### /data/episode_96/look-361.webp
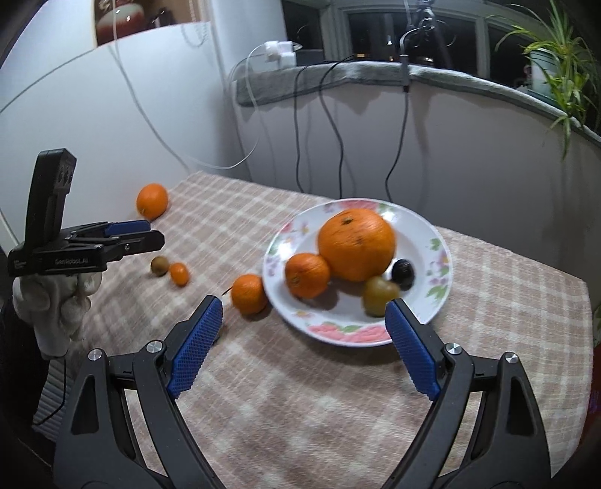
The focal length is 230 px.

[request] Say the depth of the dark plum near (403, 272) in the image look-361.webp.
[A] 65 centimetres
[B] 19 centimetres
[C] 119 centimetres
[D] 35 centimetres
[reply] B
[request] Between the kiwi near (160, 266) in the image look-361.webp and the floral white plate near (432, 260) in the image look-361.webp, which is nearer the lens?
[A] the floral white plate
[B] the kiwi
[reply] A
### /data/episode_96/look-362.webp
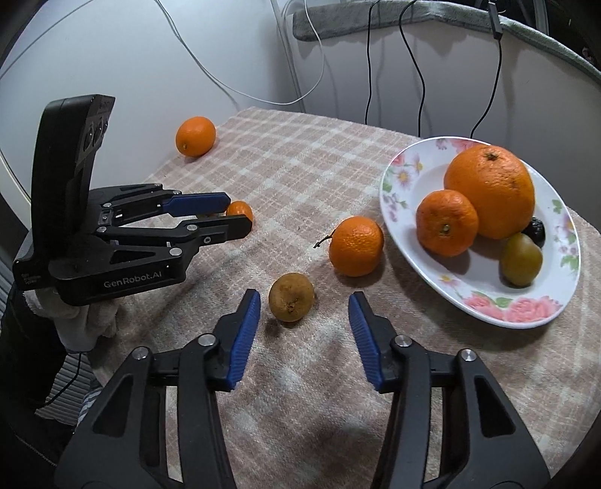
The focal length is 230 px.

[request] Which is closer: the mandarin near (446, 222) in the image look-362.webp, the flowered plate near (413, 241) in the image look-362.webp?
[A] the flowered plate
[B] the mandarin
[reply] B
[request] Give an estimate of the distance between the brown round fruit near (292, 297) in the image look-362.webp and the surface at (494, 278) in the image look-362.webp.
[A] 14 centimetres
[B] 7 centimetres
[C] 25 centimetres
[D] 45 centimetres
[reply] A
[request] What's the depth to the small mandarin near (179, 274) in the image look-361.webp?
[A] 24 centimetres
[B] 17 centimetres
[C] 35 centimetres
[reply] A
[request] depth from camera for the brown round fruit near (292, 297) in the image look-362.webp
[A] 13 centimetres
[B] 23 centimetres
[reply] A
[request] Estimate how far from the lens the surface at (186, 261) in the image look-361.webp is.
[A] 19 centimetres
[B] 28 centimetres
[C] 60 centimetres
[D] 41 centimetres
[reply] B
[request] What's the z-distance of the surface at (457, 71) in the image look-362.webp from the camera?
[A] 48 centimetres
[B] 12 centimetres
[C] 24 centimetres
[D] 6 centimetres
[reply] C
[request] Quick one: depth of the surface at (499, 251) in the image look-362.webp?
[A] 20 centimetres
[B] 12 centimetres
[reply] B
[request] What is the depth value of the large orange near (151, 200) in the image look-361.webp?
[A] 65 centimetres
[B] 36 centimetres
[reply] B
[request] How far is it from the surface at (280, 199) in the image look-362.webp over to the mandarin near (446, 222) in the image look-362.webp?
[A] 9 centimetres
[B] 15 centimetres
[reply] B
